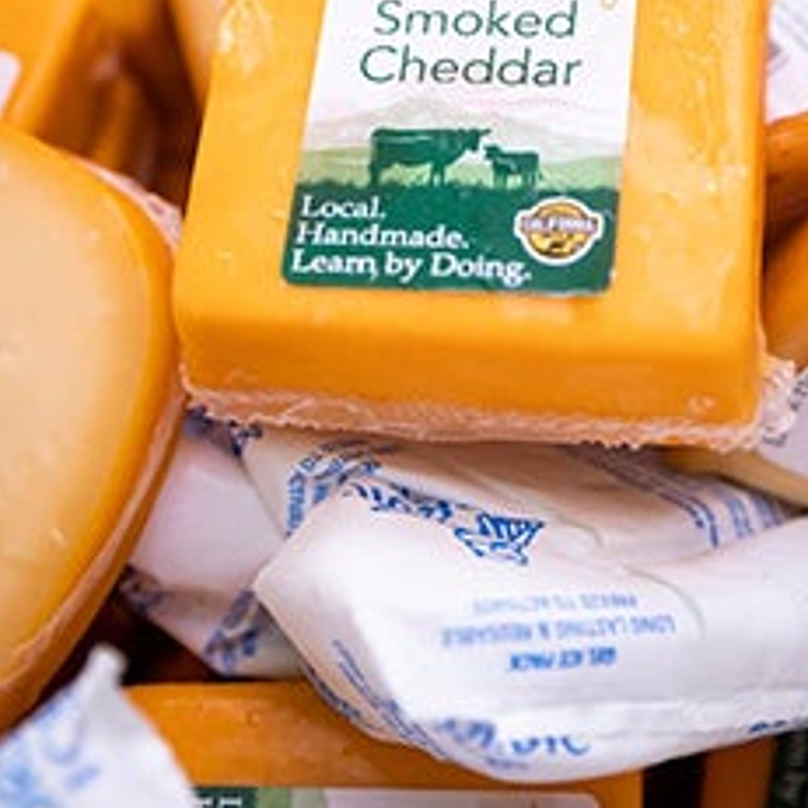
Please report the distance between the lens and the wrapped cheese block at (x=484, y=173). approximately 47.4 cm
